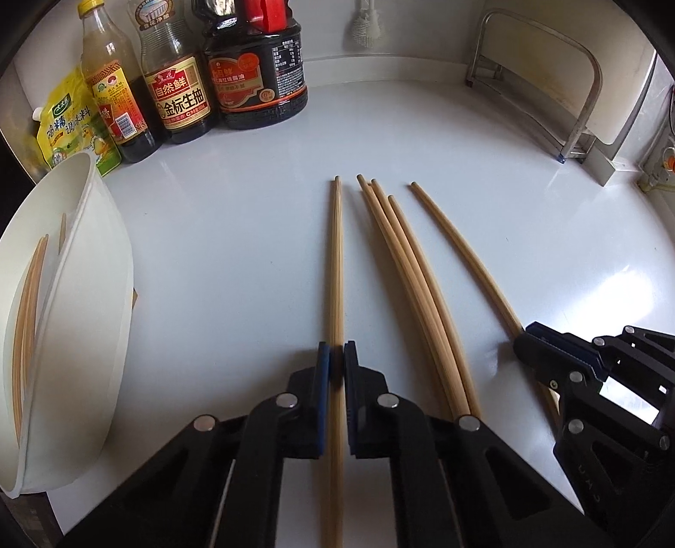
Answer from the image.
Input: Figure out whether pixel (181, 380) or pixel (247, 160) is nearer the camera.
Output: Pixel (181, 380)
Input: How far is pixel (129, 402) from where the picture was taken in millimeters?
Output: 110mm
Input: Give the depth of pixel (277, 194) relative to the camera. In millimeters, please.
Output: 184mm
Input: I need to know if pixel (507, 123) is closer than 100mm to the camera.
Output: No
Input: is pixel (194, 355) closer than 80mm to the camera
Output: No
